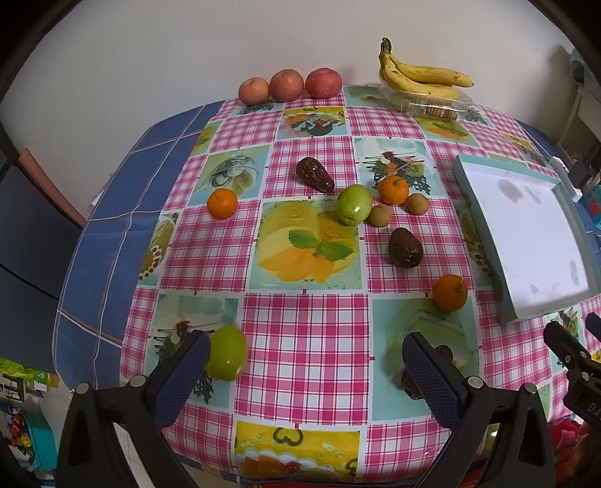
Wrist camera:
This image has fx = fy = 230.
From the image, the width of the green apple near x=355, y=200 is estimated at 3.6 cm.
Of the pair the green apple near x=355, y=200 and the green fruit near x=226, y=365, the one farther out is the green apple.
